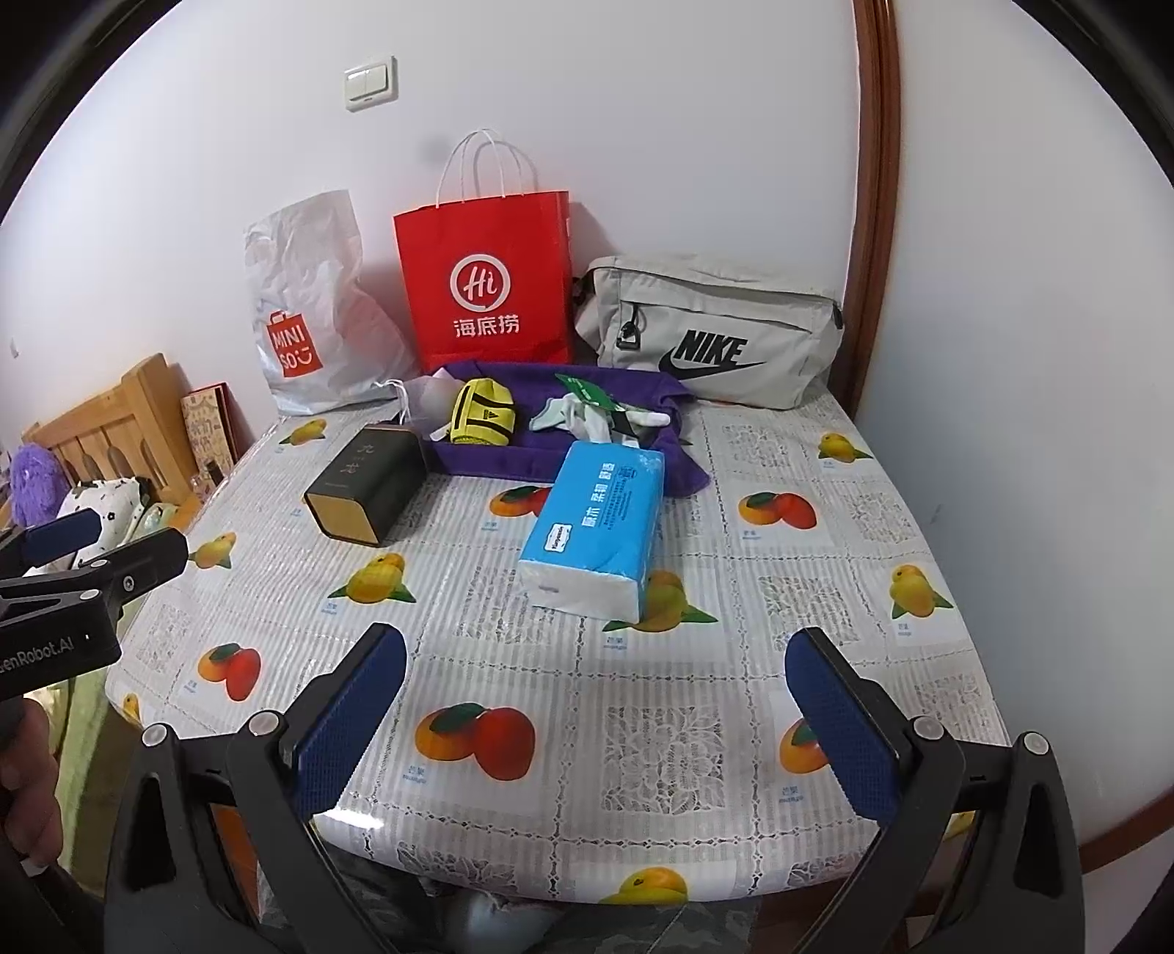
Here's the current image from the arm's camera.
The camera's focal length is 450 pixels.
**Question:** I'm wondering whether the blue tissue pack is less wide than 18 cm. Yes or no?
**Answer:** yes

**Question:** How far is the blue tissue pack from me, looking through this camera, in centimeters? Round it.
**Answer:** around 32 cm

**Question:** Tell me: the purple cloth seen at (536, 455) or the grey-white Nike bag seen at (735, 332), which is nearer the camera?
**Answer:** the purple cloth

